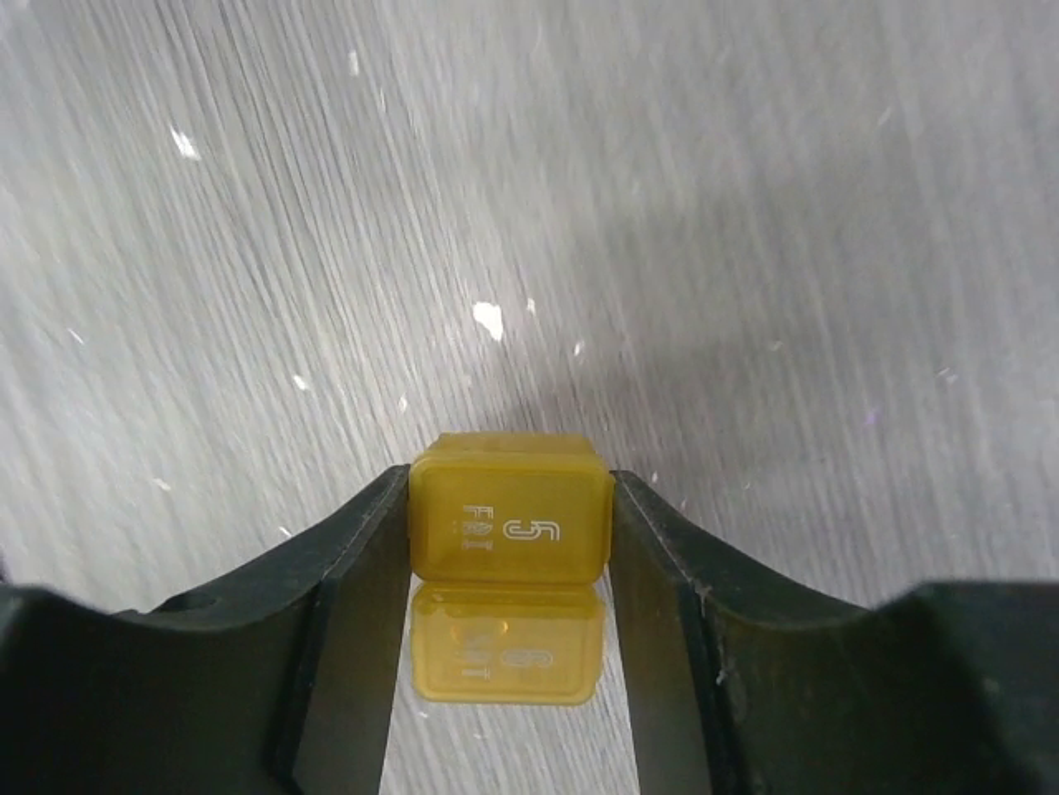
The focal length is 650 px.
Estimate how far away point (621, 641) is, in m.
0.124
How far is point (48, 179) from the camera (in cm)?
20.1
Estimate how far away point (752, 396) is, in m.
0.187
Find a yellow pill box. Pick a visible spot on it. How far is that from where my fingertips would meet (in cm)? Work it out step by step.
Where the fingertips would meet: pixel (511, 483), depth ≈ 14.9 cm
Yellow pill box: pixel (490, 645), depth ≈ 13.4 cm
Forward = object depth − fingertip depth = 13.4 − 14.9 = -1.5 cm
Right of the fingertips ≈ -0.4 cm
Down from the fingertips ≈ 3.2 cm
Straight-line distance = √(forward² + right² + down²) = √((-1.5)² + (-0.4)² + 3.2²) = 3.6 cm
